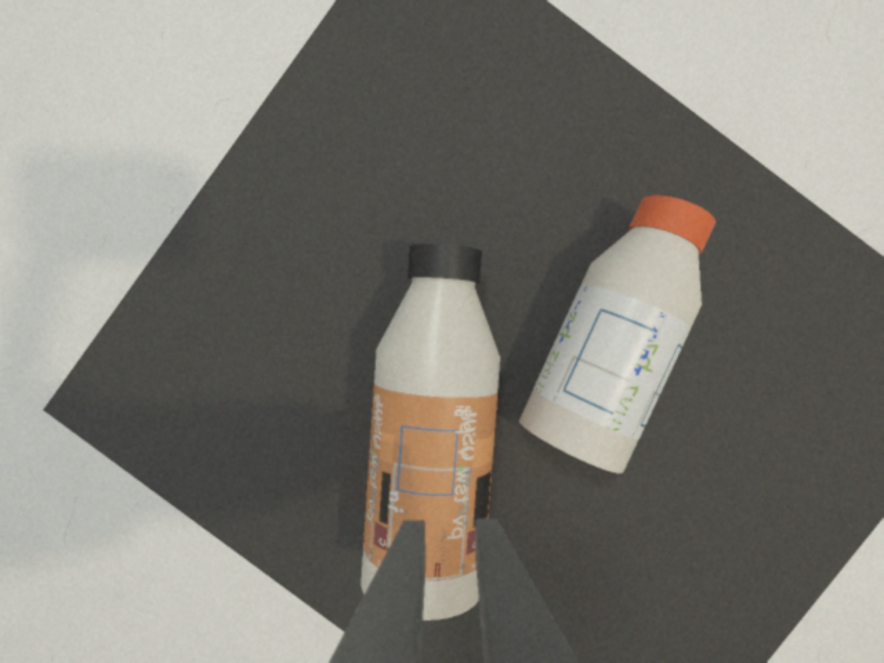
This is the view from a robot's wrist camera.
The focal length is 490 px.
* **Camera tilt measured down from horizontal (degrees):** 88
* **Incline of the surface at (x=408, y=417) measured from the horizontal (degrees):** 21
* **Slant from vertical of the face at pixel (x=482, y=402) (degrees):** 42
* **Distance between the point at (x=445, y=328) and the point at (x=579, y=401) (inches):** 2
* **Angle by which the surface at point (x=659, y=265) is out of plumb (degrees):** 62
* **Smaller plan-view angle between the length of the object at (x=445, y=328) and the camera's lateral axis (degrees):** 86
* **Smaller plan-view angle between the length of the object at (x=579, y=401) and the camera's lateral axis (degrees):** 66
